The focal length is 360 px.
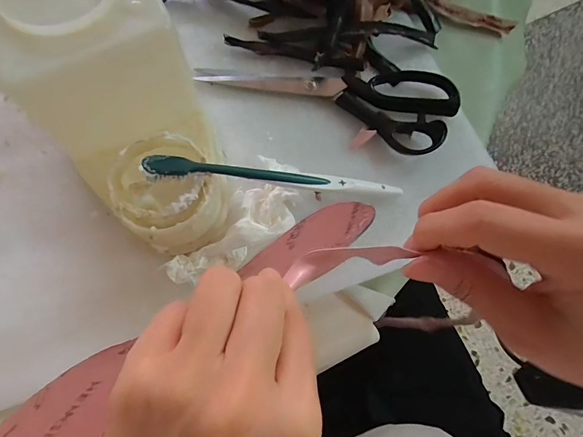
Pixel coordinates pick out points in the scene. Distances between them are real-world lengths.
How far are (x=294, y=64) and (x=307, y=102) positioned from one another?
45mm

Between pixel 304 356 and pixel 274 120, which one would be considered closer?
pixel 304 356

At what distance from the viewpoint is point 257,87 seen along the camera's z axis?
313 millimetres

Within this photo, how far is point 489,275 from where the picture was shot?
0.519 ft

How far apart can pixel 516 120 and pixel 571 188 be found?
25.8cm

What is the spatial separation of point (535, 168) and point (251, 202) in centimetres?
112.2

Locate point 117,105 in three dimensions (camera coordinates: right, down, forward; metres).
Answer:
(-0.111, -0.072, 0.227)

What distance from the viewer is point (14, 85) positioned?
18.4cm

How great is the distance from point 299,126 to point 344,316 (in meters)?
0.16

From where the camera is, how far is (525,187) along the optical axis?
0.498 ft

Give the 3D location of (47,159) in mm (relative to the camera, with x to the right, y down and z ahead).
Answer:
(-196, -47, 283)

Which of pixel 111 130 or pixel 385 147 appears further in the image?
pixel 385 147

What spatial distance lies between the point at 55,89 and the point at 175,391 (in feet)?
0.60

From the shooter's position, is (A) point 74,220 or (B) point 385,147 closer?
(A) point 74,220

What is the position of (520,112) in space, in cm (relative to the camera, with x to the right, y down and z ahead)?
(71.9, -33.4, 117.5)

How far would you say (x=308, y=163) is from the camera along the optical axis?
0.964 ft

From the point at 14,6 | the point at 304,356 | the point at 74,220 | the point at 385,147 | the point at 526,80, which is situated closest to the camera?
the point at 304,356

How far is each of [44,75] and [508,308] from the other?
10.01 inches

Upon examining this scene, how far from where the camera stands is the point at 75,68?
0.20 metres

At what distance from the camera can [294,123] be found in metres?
0.30

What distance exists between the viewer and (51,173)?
27.9 centimetres

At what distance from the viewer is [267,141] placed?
300 millimetres

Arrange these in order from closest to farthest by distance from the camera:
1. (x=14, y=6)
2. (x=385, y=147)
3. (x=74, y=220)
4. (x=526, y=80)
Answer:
1. (x=14, y=6)
2. (x=74, y=220)
3. (x=385, y=147)
4. (x=526, y=80)
